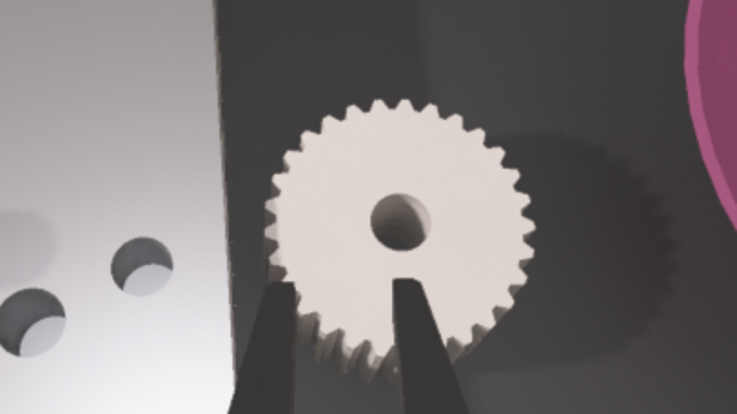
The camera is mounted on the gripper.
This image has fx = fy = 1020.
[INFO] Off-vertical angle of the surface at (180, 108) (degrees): 90
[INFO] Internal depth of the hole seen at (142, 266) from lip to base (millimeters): 15
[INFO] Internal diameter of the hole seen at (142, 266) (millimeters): 10
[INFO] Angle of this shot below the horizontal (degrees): 70
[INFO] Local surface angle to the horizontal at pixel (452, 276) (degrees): 0
